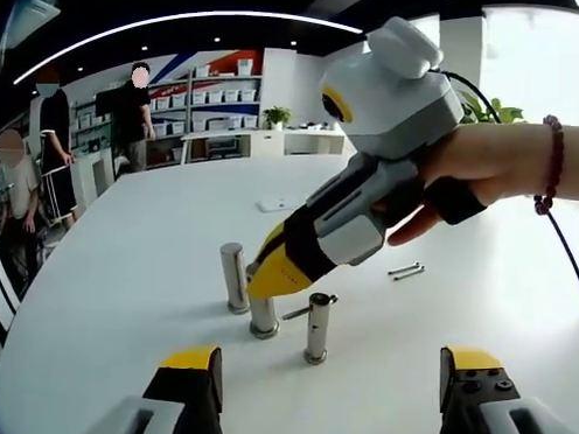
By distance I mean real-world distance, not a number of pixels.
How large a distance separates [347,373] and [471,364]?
0.361ft

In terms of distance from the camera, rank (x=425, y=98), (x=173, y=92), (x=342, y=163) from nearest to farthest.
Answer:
(x=425, y=98)
(x=342, y=163)
(x=173, y=92)

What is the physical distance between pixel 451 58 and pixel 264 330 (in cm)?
339.6

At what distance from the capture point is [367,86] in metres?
0.11

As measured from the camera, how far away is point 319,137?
378.7 cm

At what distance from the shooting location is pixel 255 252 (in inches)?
12.63

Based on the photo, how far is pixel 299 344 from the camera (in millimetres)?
184

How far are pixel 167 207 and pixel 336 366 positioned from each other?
463mm

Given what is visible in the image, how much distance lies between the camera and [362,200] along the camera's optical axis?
12.8 cm

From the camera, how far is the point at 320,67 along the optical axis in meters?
4.98

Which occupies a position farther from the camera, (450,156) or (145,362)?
(145,362)

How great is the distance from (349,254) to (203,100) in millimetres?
5298

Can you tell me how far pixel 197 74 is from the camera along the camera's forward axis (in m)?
4.30

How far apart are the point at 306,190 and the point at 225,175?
0.953ft

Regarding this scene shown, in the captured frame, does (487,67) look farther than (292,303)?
Yes

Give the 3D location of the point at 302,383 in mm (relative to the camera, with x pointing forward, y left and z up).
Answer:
(149, -6, -119)

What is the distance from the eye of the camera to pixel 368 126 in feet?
0.40

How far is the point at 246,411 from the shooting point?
12.7 cm

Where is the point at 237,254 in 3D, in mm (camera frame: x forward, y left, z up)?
(199, 43, -30)

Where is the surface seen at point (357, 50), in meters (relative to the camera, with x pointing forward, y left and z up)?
(3.880, -1.170, 3.287)

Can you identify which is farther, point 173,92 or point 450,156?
point 173,92

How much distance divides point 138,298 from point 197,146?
4.41m

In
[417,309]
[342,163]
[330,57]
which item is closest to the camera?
[417,309]
